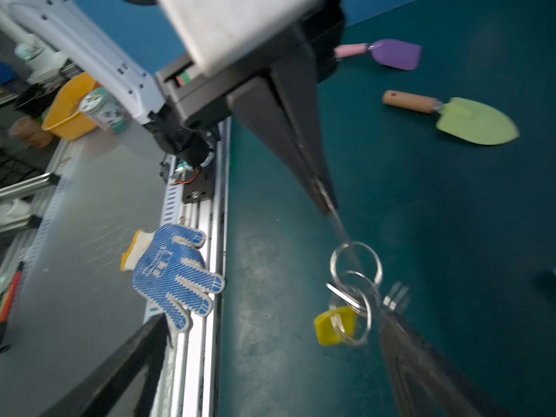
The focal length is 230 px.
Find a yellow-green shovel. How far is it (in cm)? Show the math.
Pixel: (471, 120)
Edges: (445, 132), (457, 97)
Span in the image = √((457 − 445)² + (132 − 97)²) = 37 px
True span ≈ 6.0 cm
Distance = focal length × true span ÷ span in the image = 230 × 6.0 ÷ 37 = 37.3 cm
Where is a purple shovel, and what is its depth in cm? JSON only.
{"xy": [397, 54], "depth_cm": 45.7}
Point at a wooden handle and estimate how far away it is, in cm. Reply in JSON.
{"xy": [420, 103], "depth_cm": 38.6}
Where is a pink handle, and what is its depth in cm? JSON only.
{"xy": [360, 48], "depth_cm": 48.7}
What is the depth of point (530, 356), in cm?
23.7
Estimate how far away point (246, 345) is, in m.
0.324
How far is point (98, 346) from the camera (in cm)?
39.0
